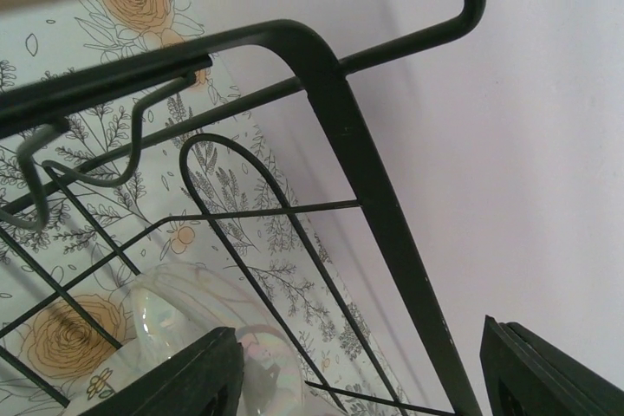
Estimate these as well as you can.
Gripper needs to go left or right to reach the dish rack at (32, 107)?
left

